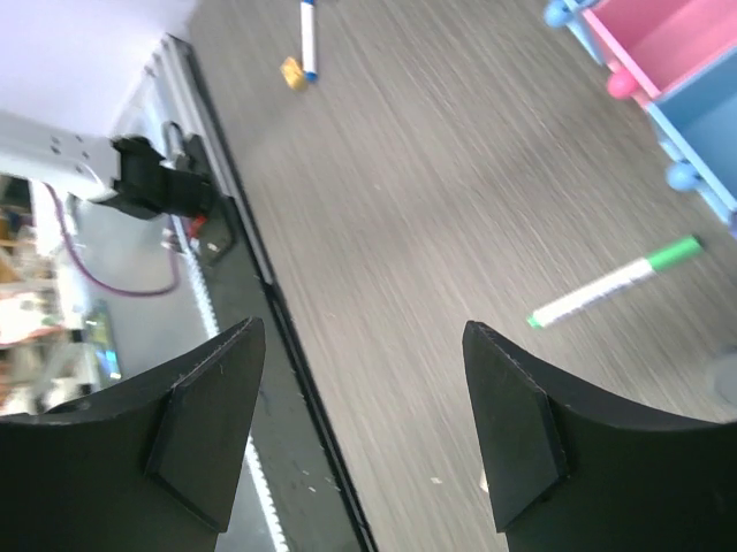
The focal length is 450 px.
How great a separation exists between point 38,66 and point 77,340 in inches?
19.11

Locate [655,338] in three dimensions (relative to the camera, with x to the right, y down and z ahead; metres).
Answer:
(0.197, 0.044, 0.308)

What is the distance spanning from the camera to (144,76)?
2.554 feet

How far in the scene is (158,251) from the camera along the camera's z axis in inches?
28.52

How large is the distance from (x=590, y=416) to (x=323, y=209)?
17.89 inches

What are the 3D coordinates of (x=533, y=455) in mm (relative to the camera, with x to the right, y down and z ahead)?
(32, 35, 88)

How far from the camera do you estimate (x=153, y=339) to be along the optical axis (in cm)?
71.9

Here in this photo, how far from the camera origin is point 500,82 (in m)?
0.385

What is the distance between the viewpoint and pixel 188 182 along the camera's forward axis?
0.596 meters

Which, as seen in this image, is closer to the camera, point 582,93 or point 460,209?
point 582,93

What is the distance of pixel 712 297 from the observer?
29.0cm

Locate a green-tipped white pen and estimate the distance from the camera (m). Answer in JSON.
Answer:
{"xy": [616, 282], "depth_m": 0.317}

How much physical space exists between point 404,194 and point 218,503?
0.366 meters

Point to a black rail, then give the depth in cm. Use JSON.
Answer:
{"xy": [308, 382], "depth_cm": 51.6}

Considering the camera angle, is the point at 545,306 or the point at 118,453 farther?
the point at 545,306

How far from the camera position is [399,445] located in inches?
16.94

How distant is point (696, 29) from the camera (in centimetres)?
29.9

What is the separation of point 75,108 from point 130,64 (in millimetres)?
132
